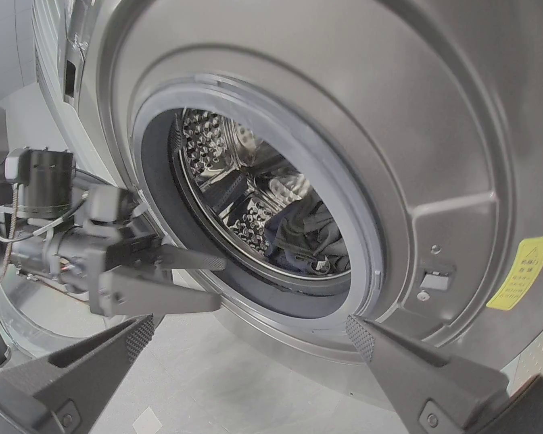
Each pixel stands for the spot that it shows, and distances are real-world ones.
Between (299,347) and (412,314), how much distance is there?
23.4 centimetres

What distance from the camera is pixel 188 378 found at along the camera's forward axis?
20.11 inches

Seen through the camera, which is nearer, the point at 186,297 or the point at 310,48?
the point at 310,48

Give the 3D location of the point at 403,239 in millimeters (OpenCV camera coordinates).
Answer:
(73, 13, 107)

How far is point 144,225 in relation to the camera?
0.325 metres

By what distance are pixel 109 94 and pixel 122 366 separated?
26.9 cm

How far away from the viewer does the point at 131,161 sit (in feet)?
0.850

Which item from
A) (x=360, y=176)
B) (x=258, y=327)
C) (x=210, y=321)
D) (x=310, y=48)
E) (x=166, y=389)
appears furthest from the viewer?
(x=210, y=321)

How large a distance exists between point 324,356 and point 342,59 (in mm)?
337

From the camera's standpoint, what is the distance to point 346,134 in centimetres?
9.2

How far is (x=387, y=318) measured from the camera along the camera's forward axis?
0.495 ft

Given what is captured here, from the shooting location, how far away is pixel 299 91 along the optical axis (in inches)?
3.55

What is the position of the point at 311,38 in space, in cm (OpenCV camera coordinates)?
(1.9, -7.3, 7.0)

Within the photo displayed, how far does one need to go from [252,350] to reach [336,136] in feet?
2.081

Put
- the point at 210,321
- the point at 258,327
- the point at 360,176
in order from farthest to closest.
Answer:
1. the point at 210,321
2. the point at 258,327
3. the point at 360,176

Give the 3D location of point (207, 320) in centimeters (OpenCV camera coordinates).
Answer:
(-22.4, 37.6, 68.6)

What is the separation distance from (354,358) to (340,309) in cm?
11.9

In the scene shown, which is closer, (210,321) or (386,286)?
(386,286)

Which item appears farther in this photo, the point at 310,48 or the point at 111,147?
the point at 111,147

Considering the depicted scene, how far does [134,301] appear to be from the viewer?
0.354 feet

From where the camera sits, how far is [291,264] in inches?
14.81

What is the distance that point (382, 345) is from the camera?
7.3 centimetres

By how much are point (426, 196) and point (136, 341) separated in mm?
148
